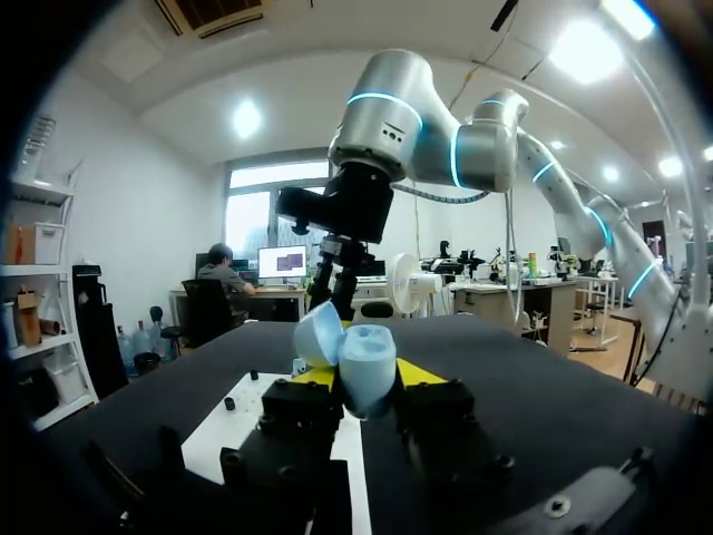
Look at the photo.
Input: distance camera the light blue earbud case at pixel 359,368
Use meters. Round it. Tell me briefly.
Output: Close to 0.1 m.
Input: Could you estimate how far the spot at pixel 260,230 is from the camera in meters? Round it. Tell me briefly.
Output: Close to 2.9 m.
Input: is the spot at pixel 484,235 closer than 1 m to the camera
Return a boolean.
Output: False
Input: Please compute the straight-line distance between the light blue earbud case at pixel 359,368 and the spot at pixel 547,385. Use meters. Round it. Tell me briefly.
Output: About 0.3 m, straight-line.
Input: Which would the camera see as farther away: the spot at pixel 547,385 or the spot at pixel 464,97? Tell me briefly.
Output: The spot at pixel 464,97, I'd say.
Input: Distance of the spot at pixel 260,230 relative to the spot at pixel 301,285 in meters? Round it. Tell me briefly.
Output: Approximately 1.2 m.
Input: Between the spot at pixel 484,235 and the spot at pixel 464,97, how far is it in meters? Round it. Tell me briefly.
Output: Best guess: 1.7 m.
Input: Report the depth value at the spot at pixel 365,118. Use meters. Round it. Tell me briefly.
Output: About 0.2 m from the camera.
